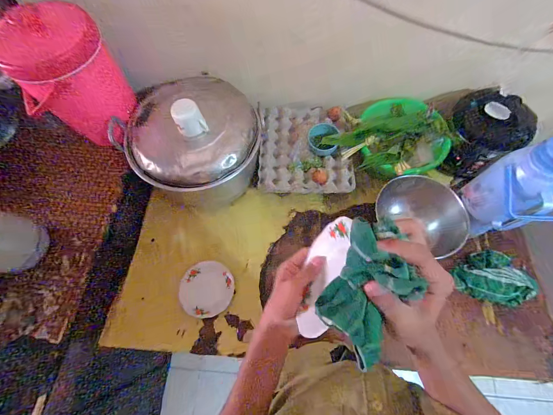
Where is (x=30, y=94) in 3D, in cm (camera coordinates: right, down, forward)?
(-56.8, -26.2, 59.7)

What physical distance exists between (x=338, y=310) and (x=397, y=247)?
77 millimetres

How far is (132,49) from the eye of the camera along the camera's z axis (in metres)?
0.705

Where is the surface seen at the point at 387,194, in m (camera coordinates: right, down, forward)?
(0.352, -0.042, 0.822)

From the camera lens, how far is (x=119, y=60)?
2.262ft

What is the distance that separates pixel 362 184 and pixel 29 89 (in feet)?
2.992

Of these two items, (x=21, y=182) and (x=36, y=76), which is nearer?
(x=36, y=76)

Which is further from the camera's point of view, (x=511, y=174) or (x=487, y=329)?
(x=487, y=329)

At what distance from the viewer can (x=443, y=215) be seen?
754 millimetres

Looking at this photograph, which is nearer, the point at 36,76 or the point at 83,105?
the point at 36,76

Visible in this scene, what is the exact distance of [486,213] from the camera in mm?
655

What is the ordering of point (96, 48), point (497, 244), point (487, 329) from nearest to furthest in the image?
point (96, 48), point (487, 329), point (497, 244)

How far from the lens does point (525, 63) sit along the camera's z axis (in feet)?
4.642

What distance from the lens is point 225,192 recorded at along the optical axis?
2.918 ft

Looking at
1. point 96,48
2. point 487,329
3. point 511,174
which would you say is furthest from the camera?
point 487,329

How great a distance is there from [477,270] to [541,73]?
1393 millimetres

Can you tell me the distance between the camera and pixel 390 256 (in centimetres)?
21.9

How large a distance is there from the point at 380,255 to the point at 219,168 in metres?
0.536

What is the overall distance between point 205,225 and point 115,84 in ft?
1.526

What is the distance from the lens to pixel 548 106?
1421 mm

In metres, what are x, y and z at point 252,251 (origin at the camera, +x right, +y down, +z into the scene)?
(-0.076, 0.141, 0.827)

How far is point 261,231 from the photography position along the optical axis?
0.854 metres

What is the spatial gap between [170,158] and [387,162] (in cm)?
60.8
